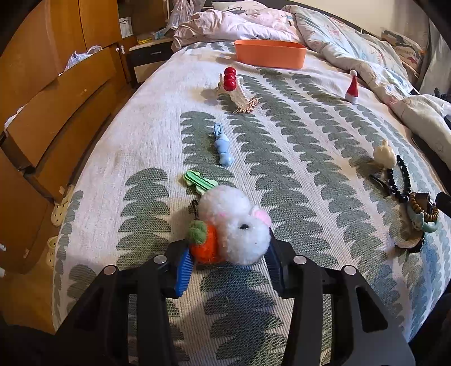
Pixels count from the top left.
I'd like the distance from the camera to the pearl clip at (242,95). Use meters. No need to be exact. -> 0.23 m.
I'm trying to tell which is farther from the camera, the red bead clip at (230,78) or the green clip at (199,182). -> The red bead clip.
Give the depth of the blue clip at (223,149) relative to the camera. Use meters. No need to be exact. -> 0.17 m.
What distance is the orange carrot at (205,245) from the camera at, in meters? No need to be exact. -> 0.09 m.
